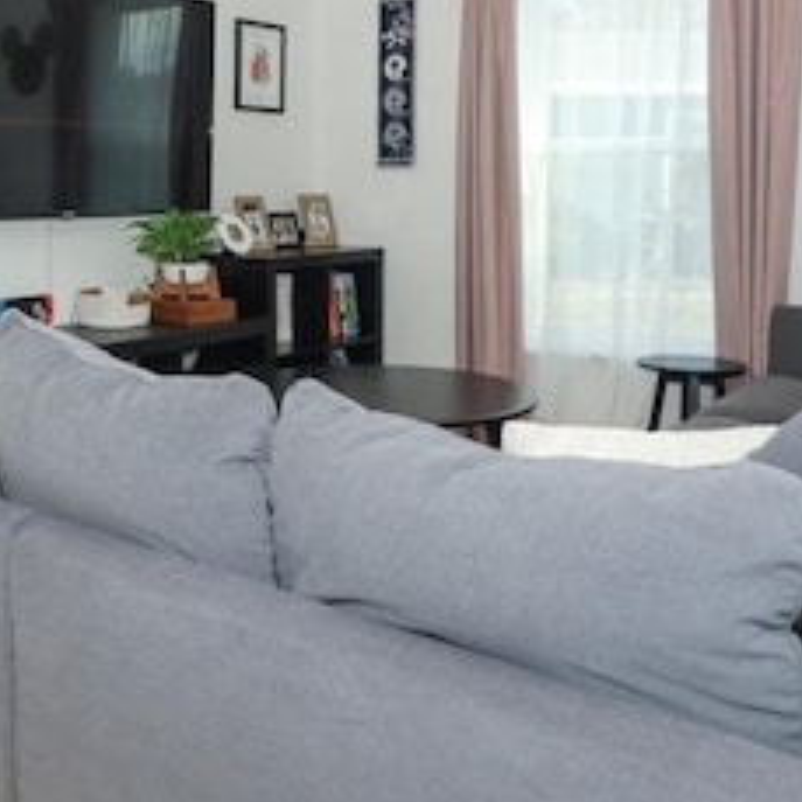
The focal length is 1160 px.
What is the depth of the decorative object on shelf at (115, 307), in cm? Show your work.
Edges: (72, 307), (150, 307)
Real span ≈ 25.9 cm
Span in the image = 150 - 72 = 78 px
Distance = focal length · real span / span in the image = 1160 · 25.9 / 78 = 385.2 cm
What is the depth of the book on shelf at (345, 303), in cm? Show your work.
Edges: (345, 271), (345, 343)
Real span ≈ 29.6 cm
Span in the image = 343 - 271 = 72 px
Distance = focal length · real span / span in the image = 1160 · 29.6 / 72 = 476.9 cm
